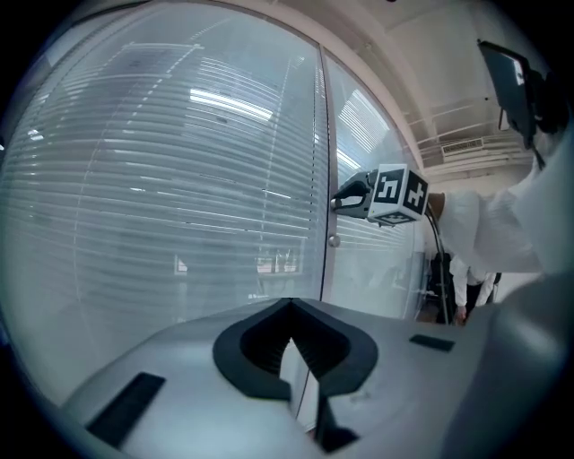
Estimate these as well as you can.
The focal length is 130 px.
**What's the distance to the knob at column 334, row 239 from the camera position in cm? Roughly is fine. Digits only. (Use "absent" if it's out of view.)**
34

